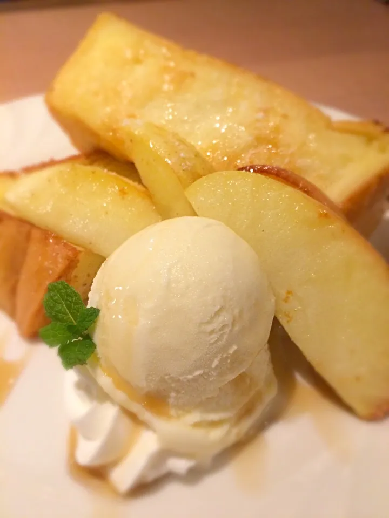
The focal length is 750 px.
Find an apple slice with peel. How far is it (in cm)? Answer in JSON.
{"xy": [84, 205], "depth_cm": 23.3}
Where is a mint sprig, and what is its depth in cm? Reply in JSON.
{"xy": [68, 324], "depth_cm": 20.9}
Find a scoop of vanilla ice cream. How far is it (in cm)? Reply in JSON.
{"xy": [185, 315], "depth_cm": 20.2}
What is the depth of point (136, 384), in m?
0.21
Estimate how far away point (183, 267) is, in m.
0.20
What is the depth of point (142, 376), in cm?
20.6
